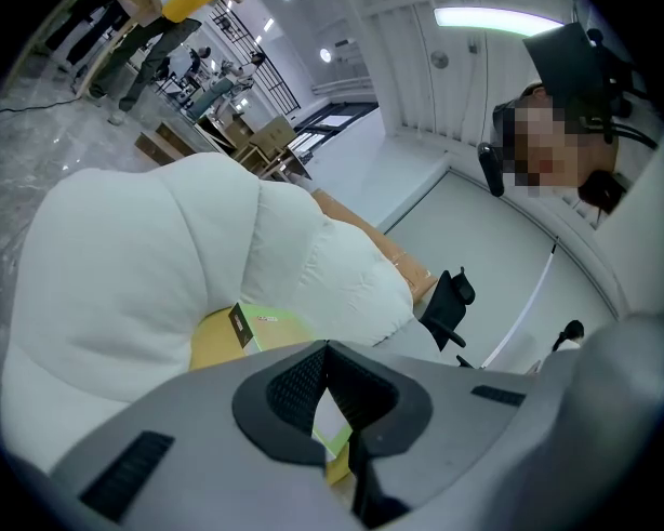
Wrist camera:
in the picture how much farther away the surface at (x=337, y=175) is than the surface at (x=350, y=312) Around 6.1 feet.
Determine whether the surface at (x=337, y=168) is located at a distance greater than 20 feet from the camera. No.
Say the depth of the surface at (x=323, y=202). Around 6.7 feet.
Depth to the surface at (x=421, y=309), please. Around 4.4 feet.
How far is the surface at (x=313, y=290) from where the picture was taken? Around 1.3 feet.
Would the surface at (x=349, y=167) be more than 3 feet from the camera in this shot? Yes.
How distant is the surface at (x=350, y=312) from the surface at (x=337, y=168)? Around 8.4 feet.
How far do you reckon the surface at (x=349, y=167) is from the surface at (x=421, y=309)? Around 7.2 feet.
